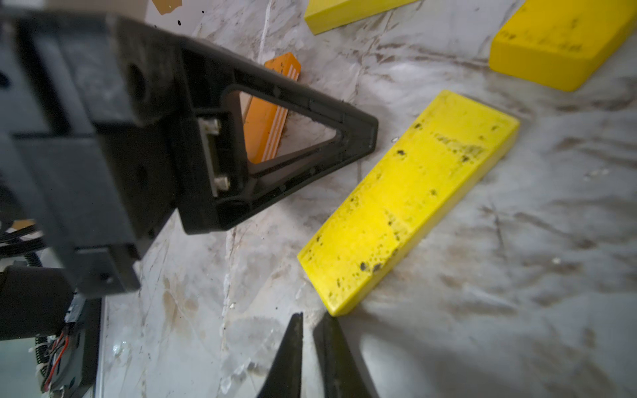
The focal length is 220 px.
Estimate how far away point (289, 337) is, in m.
0.08
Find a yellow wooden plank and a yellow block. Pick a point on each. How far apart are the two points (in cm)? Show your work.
Yellow wooden plank: pixel (328, 14), depth: about 15.1 cm
Yellow block: pixel (461, 136), depth: about 7.8 cm
Offset in the image plane: about 10.4 cm
Depth offset = 15.1 - 7.8 = 7.3 cm
Total distance = sqrt(offset in the image plane^2 + depth offset^2) = sqrt(10.4^2 + 7.3^2) = 12.7 cm
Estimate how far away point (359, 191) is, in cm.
9.4
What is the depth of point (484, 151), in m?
0.07
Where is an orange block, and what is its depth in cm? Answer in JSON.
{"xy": [266, 116], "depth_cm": 14.8}
